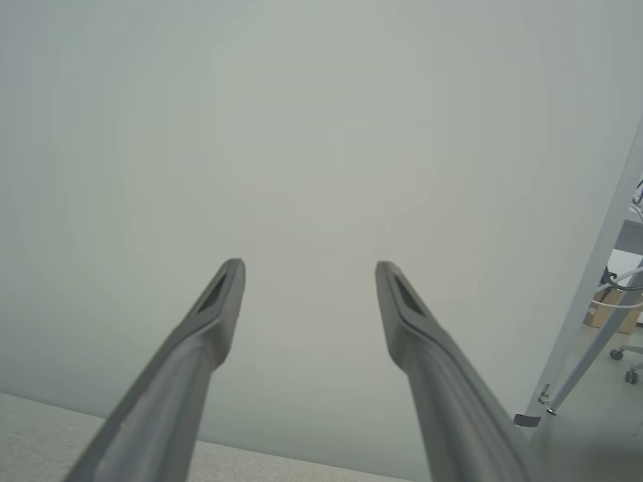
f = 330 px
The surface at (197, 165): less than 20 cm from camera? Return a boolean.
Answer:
false
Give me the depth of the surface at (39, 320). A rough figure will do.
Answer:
Its depth is about 0.55 m.
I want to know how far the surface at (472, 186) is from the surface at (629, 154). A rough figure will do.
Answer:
Approximately 0.20 m.
